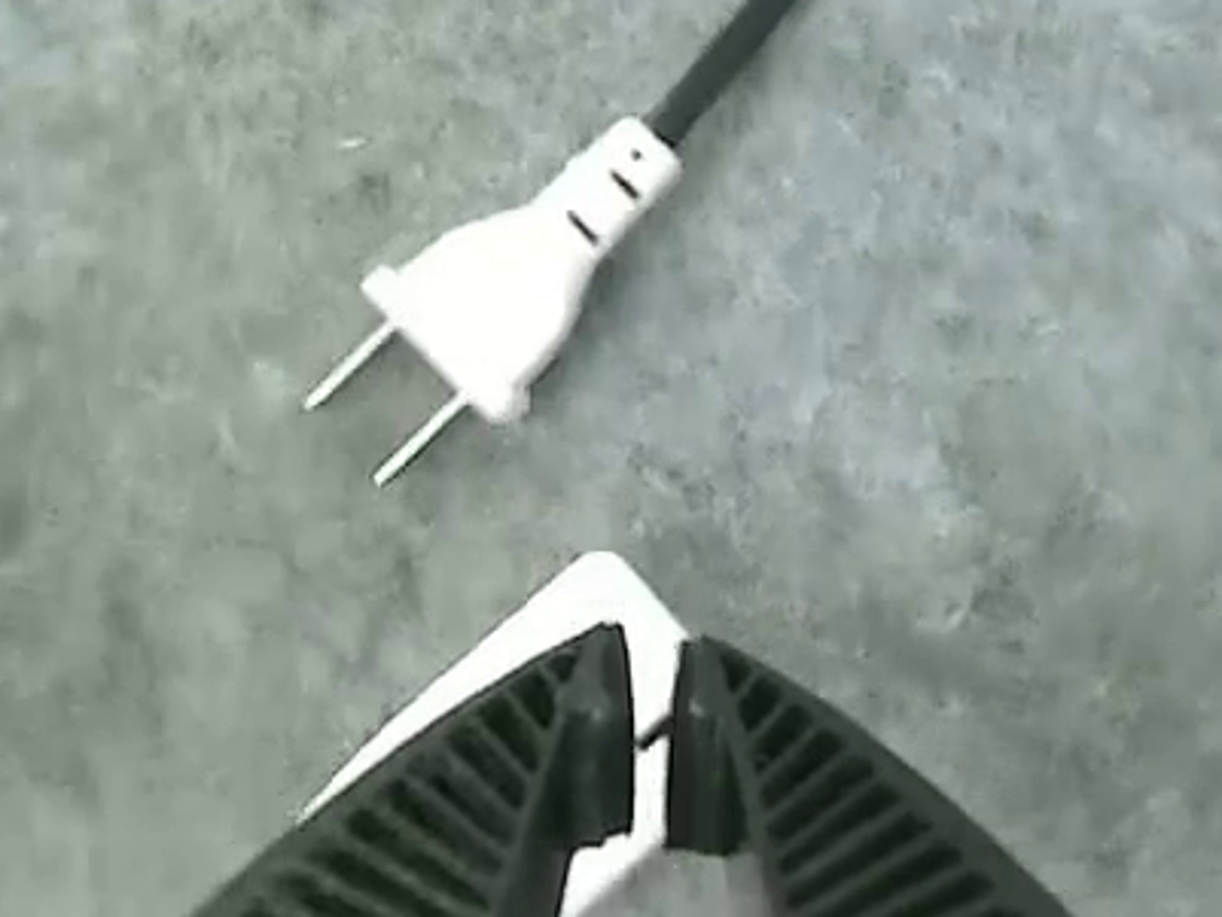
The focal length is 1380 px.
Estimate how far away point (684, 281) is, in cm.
18.3
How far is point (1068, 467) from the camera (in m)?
0.182
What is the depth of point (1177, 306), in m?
0.185
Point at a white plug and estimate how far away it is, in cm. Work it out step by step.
Pixel: (489, 300)
Edges: (460, 230), (544, 369)
Apparent span = sqrt((544 - 460)**2 + (369 - 230)**2) = 162 px
Actual span ~ 2.1 cm
Distance = focal length * actual span / apparent span = 1380 * 2.1 / 162 = 17.9 cm
